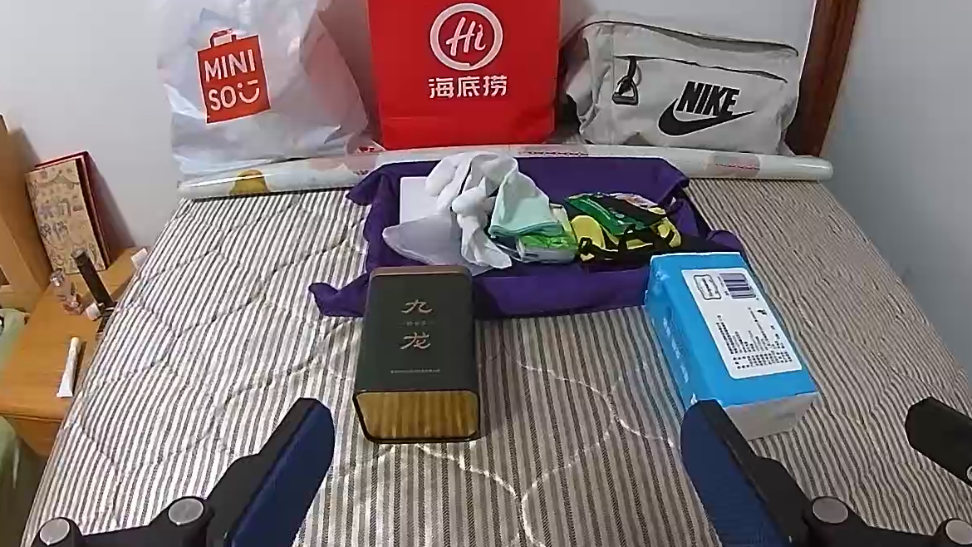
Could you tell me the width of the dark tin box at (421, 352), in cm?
8cm.
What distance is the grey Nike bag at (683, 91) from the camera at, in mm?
602mm.
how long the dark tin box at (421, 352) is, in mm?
132mm.
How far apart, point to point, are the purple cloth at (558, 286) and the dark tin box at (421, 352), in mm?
146mm.
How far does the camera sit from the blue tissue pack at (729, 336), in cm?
35cm.
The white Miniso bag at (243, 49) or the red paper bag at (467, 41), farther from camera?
The red paper bag.
